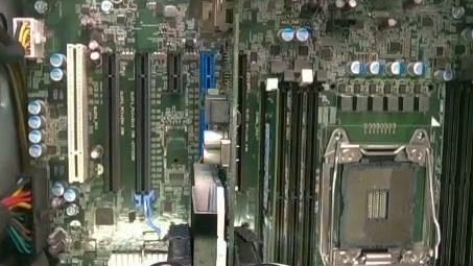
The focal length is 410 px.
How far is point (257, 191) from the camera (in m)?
0.272
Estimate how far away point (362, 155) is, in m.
0.272
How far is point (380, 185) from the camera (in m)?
0.273
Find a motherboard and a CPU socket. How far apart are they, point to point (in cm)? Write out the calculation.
Motherboard: at (334, 100), depth ≈ 27.0 cm
CPU socket: at (378, 224), depth ≈ 27.5 cm
Offset in the image plane ≈ 8.9 cm
Depth offset = 27.5 - 27.0 = 0.5 cm
Total distance = √(offset in the image plane² + depth offset²) = √(8.9² + 0.5²) = 8.9 cm
